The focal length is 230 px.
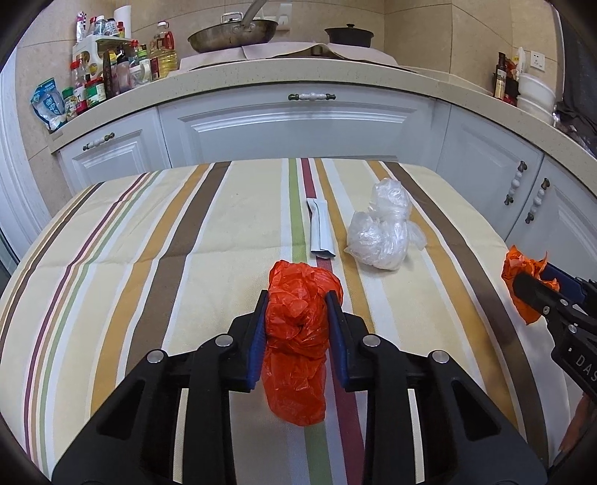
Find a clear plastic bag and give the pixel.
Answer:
[384,228]

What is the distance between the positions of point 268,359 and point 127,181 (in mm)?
428

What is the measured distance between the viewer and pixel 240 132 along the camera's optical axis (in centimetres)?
52.1

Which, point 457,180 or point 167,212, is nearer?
point 167,212

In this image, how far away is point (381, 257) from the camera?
16.5 centimetres

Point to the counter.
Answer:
(261, 80)

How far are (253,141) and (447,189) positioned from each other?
0.461 meters

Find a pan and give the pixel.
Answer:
(233, 35)

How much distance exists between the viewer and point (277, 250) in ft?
0.661

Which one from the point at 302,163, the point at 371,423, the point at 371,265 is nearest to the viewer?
the point at 371,423

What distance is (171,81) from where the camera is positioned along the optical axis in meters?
0.374

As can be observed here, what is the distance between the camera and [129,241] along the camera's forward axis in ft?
0.700

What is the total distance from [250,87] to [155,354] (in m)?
0.562

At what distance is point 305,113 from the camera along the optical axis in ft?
1.714

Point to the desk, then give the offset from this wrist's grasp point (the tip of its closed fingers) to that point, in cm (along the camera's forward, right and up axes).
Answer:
[149, 238], offset (8.5, -16.4, 3.7)

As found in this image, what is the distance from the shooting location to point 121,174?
485 millimetres

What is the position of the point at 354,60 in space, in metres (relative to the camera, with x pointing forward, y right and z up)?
(0.459, 0.145, 0.480)

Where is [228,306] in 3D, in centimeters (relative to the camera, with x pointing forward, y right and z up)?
(15.9, -5.2, -4.8)

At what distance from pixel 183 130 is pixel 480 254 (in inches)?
25.29

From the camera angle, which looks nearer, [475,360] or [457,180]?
[475,360]

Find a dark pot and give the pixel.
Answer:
(349, 35)

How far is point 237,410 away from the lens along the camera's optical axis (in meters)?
0.104

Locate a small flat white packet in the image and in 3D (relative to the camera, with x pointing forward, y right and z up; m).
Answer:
[320, 232], at (0.203, 0.019, 0.007)
